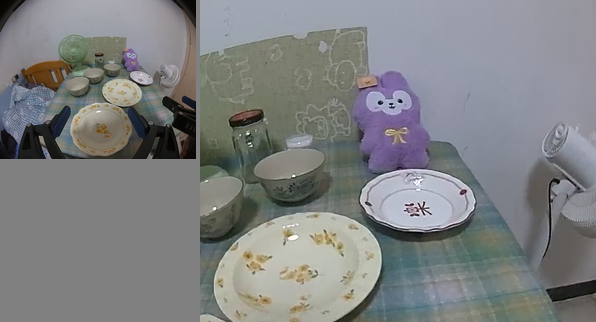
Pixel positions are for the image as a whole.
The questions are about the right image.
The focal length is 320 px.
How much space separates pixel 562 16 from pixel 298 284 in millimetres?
826

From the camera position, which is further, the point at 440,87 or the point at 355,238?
the point at 440,87

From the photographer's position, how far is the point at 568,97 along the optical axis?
0.762 m

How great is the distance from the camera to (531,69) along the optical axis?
0.722 metres

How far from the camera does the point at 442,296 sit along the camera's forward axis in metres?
0.333

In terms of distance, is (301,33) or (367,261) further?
(301,33)

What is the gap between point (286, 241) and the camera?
0.400m

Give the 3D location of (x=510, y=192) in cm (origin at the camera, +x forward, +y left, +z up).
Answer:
(86.1, -32.2, -7.4)

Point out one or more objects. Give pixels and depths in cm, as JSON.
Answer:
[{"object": "purple plush toy", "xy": [394, 123], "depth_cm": 60.1}, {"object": "red motif", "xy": [421, 207], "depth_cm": 49.0}, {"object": "round yellow-flower plate", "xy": [299, 272], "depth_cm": 35.7}]

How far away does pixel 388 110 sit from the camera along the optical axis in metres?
0.609

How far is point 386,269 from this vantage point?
0.372 meters

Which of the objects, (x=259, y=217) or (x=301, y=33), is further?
(x=301, y=33)

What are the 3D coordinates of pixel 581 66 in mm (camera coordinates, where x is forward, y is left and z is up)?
(727, -496, 284)

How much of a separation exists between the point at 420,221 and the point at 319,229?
147 mm

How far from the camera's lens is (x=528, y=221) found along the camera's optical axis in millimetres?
917

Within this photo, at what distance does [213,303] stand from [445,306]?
11.07 inches

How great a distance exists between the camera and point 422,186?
1.753 ft

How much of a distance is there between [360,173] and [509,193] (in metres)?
0.467
